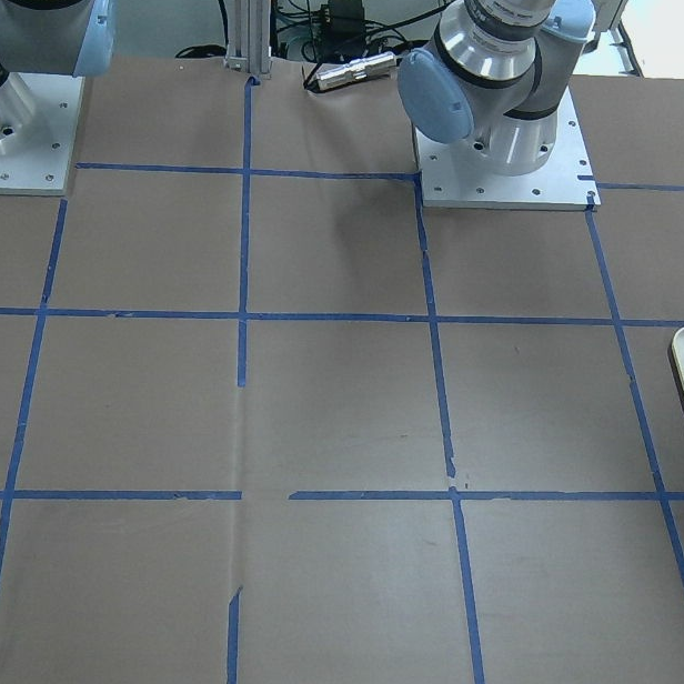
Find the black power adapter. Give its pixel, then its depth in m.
(345, 12), 2.284 m
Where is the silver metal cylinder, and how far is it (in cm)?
(370, 66), 118.3 cm
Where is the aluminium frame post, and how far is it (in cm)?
(249, 50), 116.0 cm
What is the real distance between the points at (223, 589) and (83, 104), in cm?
74.6
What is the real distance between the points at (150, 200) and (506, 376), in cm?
52.7
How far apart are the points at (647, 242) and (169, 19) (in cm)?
174.4
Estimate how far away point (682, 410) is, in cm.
93.3
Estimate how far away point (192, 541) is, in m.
0.827
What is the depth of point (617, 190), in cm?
110.3
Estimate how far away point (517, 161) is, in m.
1.082
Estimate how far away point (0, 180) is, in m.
1.047
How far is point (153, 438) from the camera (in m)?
0.880
